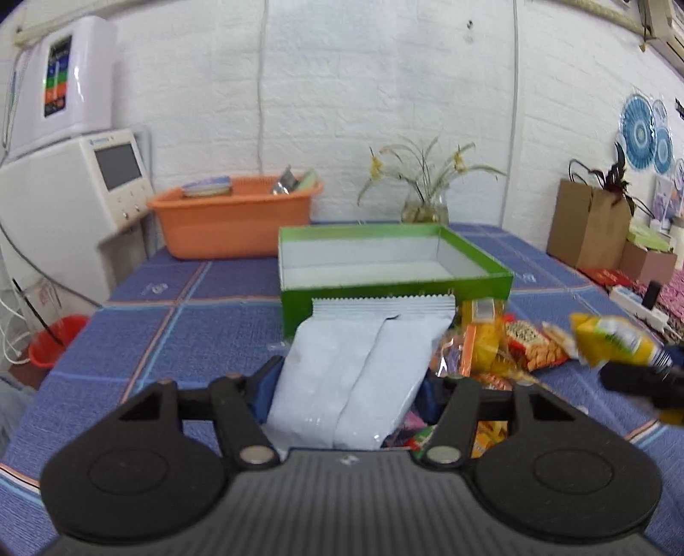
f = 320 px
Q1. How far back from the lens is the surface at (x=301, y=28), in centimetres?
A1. 55.4 centimetres

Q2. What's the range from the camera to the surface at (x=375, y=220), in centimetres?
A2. 79.9 centimetres

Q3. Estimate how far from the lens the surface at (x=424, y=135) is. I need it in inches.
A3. 28.2 inches

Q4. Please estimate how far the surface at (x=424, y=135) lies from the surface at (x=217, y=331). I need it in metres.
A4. 0.654 metres

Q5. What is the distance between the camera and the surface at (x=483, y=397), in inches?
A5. 3.7 inches

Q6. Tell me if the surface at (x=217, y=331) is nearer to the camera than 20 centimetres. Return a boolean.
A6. False

